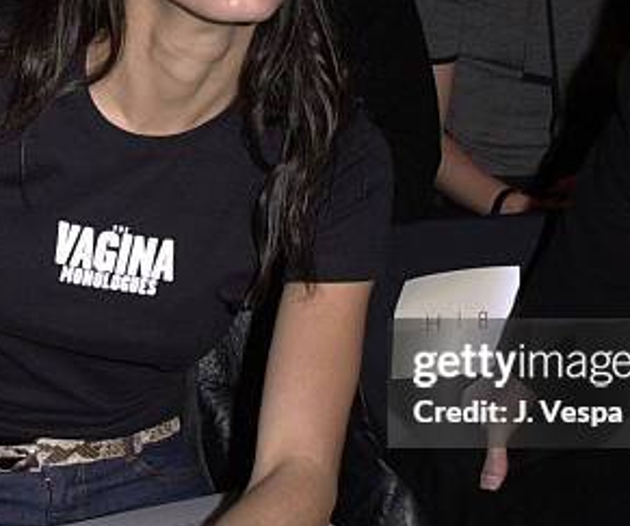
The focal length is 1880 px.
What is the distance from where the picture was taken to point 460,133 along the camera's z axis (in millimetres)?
3617

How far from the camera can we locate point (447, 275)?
8.11ft

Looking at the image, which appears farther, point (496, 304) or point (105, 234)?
point (496, 304)

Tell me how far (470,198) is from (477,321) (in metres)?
1.04

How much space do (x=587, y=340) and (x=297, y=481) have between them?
0.47 metres

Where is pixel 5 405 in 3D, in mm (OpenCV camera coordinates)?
(-351, 162, 2126)

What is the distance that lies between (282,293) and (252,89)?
0.23 metres

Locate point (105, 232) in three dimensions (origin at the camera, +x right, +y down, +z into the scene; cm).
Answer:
(-23, -3, 207)

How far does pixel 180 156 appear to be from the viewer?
2.09 meters

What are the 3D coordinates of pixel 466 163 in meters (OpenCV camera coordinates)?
(0.28, -0.19, 3.50)

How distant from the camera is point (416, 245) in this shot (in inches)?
97.5

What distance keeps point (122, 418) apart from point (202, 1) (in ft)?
1.68

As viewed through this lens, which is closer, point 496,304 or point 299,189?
point 299,189

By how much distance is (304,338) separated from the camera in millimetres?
2057

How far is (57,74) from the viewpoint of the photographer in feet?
6.74

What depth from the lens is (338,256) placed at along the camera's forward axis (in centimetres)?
208

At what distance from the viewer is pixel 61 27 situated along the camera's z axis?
208 centimetres

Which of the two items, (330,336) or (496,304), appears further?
(496,304)

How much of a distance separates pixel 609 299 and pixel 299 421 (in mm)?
397

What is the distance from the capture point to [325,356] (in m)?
2.06

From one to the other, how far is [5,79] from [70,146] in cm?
10
